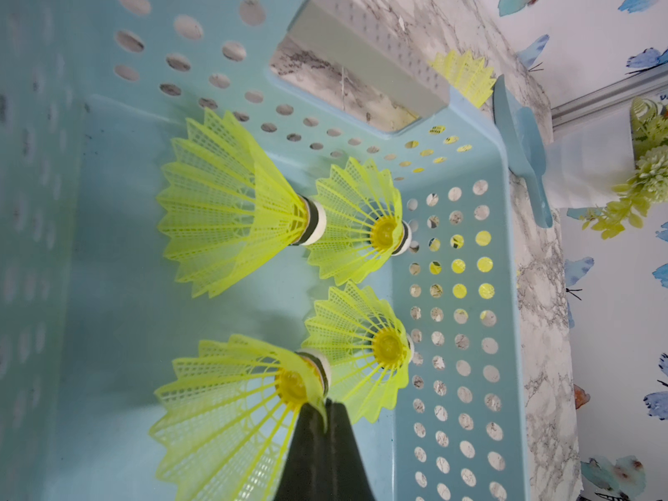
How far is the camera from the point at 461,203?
17.8cm

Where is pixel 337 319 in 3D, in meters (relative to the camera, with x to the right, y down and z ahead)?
(0.002, 0.038, 0.164)

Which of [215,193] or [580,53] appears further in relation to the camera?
[580,53]

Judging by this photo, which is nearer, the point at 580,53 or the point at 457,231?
the point at 457,231

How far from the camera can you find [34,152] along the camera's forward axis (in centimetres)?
6.9

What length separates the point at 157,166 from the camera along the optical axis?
4.71 inches

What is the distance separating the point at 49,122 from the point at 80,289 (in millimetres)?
55

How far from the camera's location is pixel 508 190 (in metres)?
0.167

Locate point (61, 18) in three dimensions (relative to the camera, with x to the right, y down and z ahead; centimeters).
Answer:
(-7.5, -5.9, 7.4)

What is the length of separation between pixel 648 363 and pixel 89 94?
2.634ft

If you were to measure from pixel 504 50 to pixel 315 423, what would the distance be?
22.34 inches

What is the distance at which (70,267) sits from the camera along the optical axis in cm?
9.7

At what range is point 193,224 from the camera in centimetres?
11.8

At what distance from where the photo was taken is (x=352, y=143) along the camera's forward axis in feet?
0.466

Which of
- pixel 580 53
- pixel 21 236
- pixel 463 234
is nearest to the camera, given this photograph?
pixel 21 236

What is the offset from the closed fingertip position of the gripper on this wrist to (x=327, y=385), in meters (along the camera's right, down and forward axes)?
(0.003, 0.001, 0.024)

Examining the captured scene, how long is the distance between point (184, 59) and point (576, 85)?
731mm

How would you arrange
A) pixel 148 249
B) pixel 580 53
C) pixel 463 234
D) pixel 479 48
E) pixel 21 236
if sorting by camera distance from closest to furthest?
pixel 21 236
pixel 148 249
pixel 463 234
pixel 479 48
pixel 580 53

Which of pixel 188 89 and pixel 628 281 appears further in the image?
pixel 628 281

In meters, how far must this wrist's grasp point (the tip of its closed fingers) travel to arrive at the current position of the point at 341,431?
0.020

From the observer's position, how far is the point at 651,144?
0.378 m

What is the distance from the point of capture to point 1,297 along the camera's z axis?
0.062 metres

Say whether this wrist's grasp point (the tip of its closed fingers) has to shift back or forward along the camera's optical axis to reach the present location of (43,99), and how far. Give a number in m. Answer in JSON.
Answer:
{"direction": "back", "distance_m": 0.023}

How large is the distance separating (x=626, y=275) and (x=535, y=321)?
0.888 ft

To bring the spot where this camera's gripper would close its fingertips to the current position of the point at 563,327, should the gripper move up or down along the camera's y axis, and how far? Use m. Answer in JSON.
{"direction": "down", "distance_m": 0.081}

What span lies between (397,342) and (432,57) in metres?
0.284

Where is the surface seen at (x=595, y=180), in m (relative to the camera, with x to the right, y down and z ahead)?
(0.358, -0.090, 0.412)
